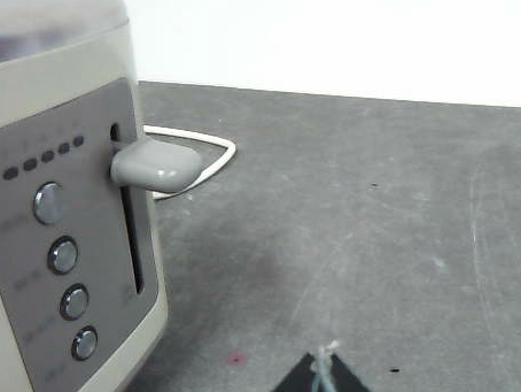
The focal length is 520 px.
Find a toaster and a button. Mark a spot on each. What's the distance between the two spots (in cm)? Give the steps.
Toaster: at (61, 301), depth ≈ 18.6 cm
Button: at (48, 198), depth ≈ 17.1 cm
Offset across the image ≈ 3.5 cm
Depth offset = 18.6 − 17.1 = 1.5 cm
Distance = √(offset across the image² + depth offset²) = √(3.5² + 1.5²) = 3.8 cm
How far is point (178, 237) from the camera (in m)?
0.387
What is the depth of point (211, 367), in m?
0.283
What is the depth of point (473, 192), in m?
0.487
